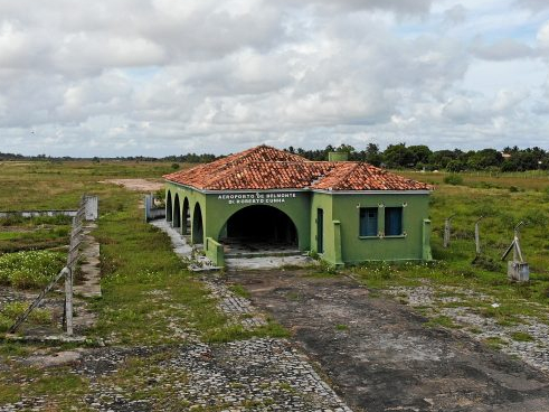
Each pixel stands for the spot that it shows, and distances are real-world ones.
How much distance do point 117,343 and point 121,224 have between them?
22.8 metres

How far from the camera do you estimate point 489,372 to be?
1101 centimetres

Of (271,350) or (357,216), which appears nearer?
(271,350)

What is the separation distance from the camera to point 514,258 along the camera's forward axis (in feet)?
64.2

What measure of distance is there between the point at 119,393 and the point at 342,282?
397 inches

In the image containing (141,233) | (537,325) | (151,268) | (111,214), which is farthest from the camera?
(111,214)

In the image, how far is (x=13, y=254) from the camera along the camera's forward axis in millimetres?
22357

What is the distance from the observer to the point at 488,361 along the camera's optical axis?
1161 centimetres

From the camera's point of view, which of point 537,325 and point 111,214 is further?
point 111,214

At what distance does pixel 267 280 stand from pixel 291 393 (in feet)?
30.3

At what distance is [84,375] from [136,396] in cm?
141

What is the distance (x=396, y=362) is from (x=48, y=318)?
311 inches

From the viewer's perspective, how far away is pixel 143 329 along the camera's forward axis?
1339cm

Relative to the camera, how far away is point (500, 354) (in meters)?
12.0

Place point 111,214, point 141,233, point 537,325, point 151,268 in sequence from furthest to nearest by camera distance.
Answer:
point 111,214
point 141,233
point 151,268
point 537,325

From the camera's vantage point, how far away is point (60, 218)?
37.0 meters

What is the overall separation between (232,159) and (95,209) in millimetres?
15362

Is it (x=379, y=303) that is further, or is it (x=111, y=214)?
(x=111, y=214)

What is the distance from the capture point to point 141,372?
1080 centimetres

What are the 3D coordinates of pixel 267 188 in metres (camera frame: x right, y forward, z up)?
(-0.25, 22.60, 0.64)

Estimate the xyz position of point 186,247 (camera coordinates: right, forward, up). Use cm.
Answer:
(-366, 2530, -173)

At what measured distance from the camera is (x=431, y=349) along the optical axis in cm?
1224

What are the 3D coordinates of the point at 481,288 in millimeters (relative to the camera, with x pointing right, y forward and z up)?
(6085, 18027, -2415)
